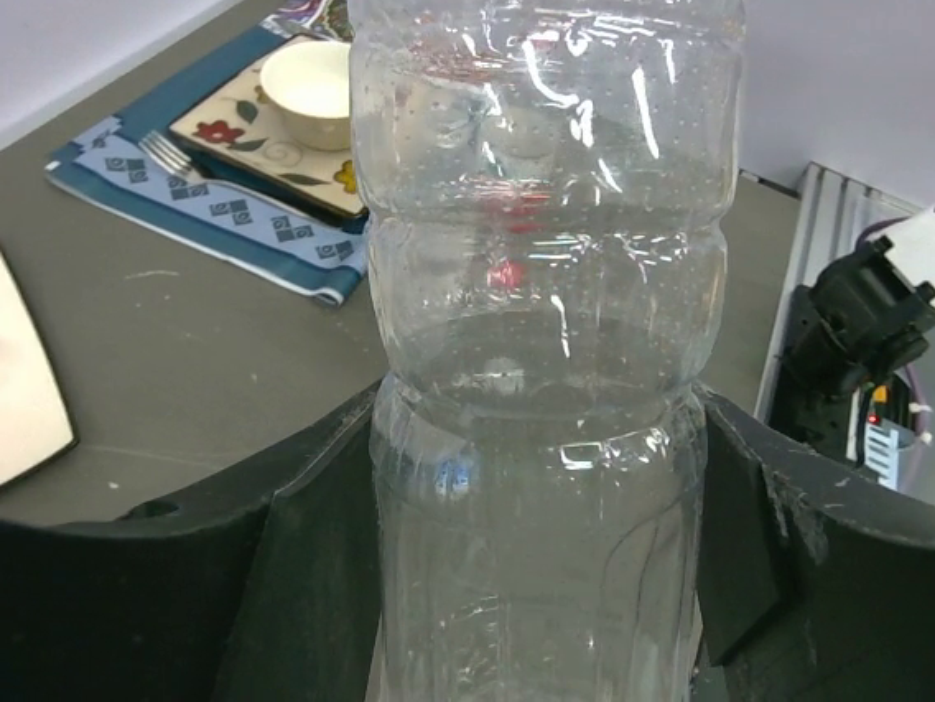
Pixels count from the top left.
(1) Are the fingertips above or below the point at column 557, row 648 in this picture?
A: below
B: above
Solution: B
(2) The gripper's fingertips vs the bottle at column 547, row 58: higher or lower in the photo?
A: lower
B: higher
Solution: A
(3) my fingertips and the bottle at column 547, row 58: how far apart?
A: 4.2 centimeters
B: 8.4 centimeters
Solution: B
